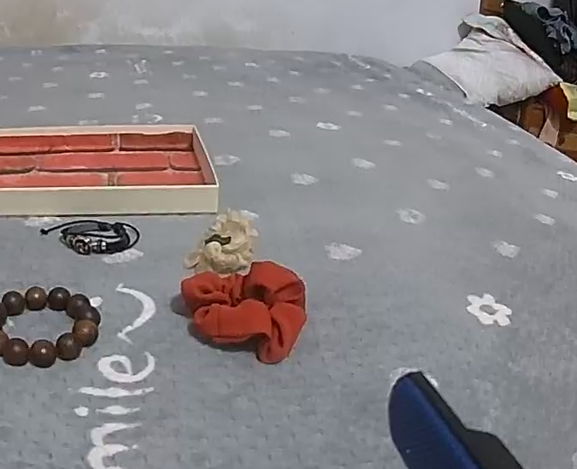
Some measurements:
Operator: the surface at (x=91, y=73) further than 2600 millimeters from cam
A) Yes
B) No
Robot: B
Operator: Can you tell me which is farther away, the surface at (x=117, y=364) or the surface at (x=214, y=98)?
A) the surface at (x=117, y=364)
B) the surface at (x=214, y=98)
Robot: B
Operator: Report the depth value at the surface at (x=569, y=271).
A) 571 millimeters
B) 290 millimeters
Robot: A
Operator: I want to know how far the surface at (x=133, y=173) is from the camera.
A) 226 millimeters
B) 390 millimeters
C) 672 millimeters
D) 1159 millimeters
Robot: C
